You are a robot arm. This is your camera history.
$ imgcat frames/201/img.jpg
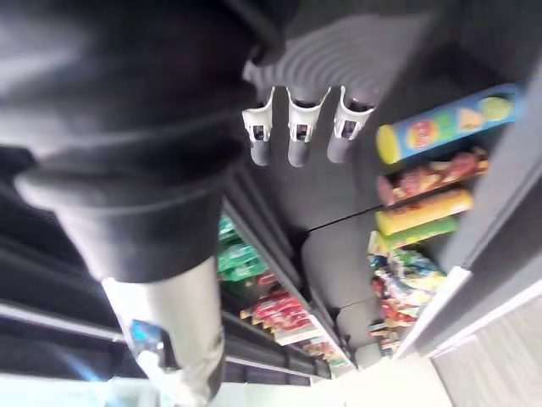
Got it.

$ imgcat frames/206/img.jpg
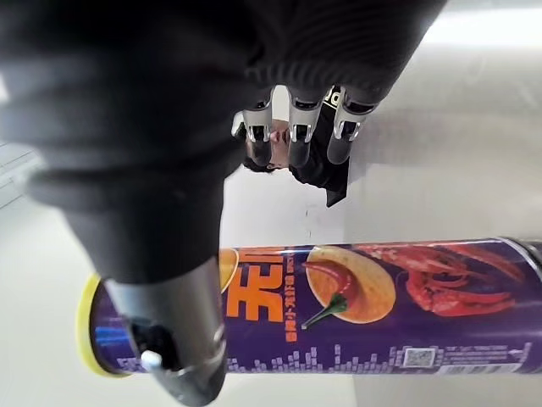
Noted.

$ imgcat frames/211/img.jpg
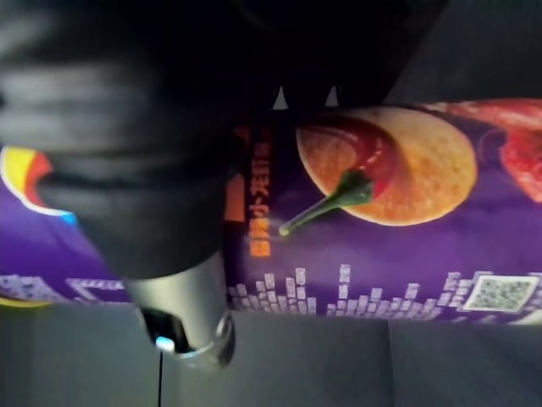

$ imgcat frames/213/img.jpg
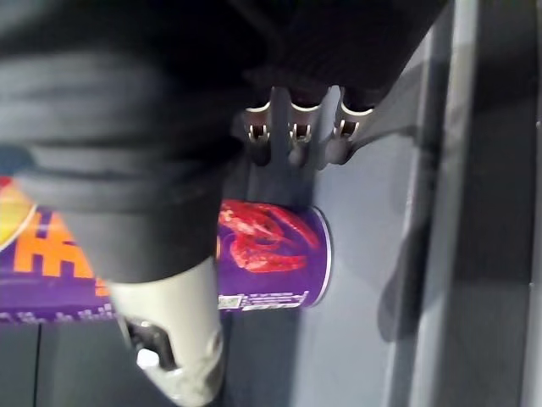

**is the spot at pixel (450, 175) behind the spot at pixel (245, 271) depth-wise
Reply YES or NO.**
NO

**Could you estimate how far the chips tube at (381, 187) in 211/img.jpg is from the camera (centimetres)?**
~6.7 centimeters

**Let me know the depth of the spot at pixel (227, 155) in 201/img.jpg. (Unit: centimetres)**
~6.7 centimeters

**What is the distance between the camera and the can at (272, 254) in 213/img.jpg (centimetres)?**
~13.7 centimeters

